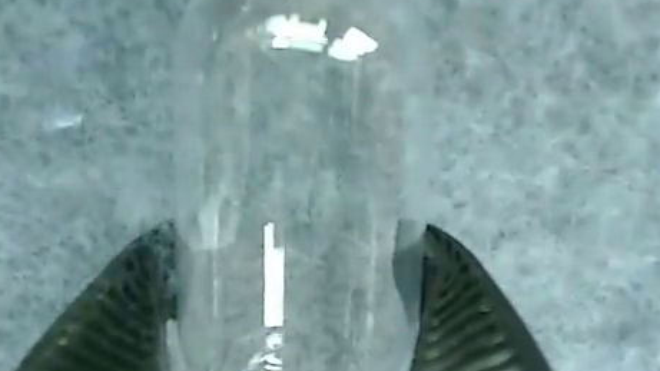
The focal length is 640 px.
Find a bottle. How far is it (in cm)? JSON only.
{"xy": [299, 52], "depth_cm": 10.9}
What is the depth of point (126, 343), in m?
0.090
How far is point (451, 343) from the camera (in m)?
0.090
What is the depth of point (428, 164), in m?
0.126
